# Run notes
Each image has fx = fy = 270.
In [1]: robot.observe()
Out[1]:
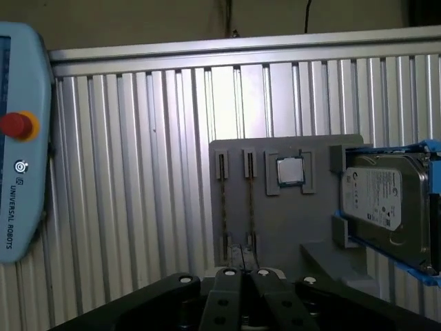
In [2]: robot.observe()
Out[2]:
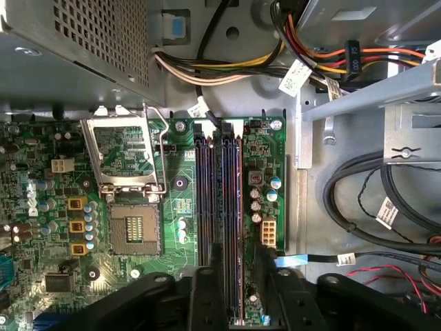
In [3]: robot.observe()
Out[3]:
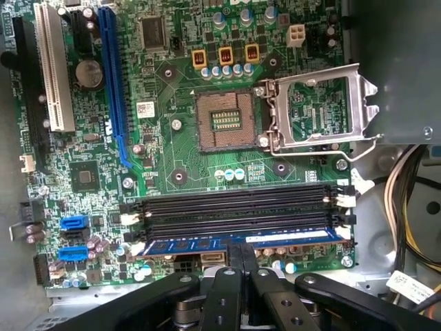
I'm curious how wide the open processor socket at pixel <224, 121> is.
0.041 meters
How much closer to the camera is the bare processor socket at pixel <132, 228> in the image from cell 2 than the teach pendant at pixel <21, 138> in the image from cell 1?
0.110 meters
